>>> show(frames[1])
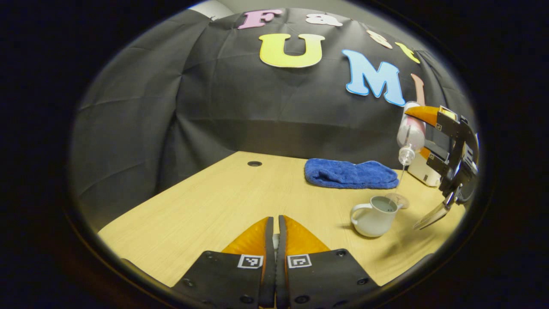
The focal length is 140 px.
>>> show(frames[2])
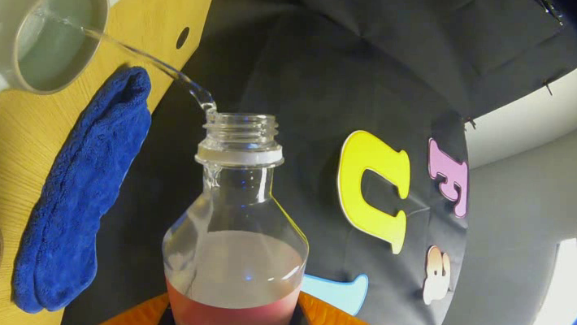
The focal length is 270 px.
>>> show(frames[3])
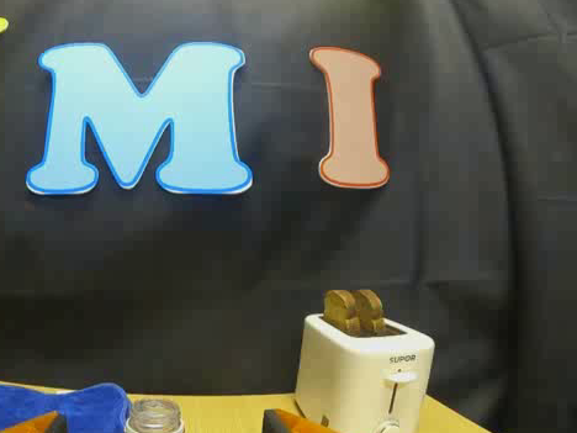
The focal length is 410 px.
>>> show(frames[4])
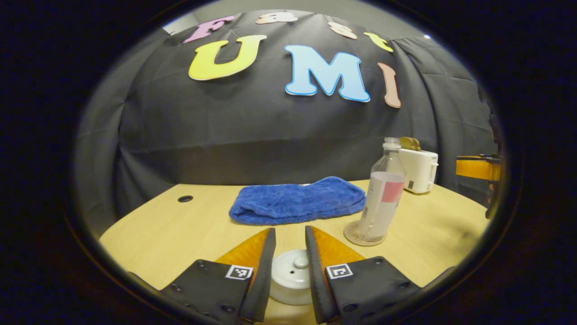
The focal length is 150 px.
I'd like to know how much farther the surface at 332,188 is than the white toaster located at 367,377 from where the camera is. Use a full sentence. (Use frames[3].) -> The difference in camera distance, the surface at 332,188 minus the white toaster located at 367,377, is 26.8 cm.
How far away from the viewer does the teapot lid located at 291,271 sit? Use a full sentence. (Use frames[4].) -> The z-distance from the camera to the teapot lid located at 291,271 is 7.9 cm.
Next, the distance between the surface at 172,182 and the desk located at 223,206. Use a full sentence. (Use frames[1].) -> The distance from the surface at 172,182 to the desk located at 223,206 is 69.6 cm.
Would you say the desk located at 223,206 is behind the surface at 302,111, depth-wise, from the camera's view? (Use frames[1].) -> No.
